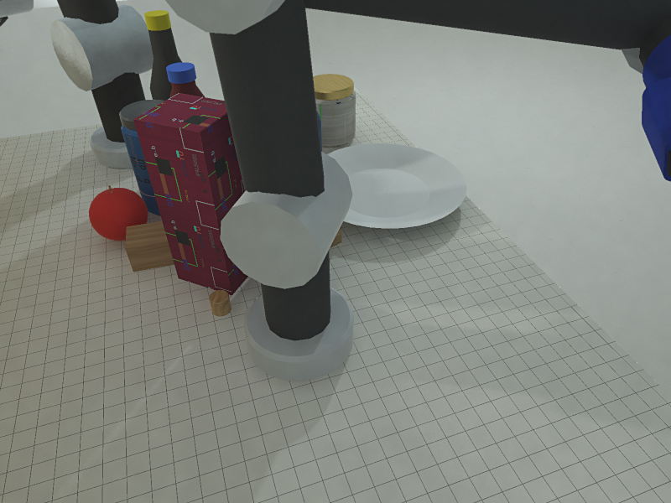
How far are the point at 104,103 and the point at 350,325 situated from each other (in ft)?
1.75

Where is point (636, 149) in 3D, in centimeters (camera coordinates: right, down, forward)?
(127.6, -43.2, 212.5)

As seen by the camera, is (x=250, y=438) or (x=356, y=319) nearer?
(x=250, y=438)

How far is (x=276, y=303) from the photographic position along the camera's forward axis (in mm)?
442

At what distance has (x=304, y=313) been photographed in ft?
1.47

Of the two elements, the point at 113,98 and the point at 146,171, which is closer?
the point at 146,171

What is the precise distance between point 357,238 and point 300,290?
0.753ft

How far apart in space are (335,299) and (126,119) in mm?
340

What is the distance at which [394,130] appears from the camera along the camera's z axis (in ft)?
2.91

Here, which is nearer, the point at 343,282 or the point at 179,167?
the point at 179,167

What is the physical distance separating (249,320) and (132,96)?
18.13 inches

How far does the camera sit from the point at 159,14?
62.9cm

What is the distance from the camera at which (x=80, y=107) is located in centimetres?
254.5

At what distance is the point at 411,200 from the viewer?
27.72 inches

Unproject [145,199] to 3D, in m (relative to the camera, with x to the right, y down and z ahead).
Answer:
(-0.256, -0.069, 0.675)

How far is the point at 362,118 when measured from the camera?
0.93 m

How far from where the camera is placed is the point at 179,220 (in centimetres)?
52.3
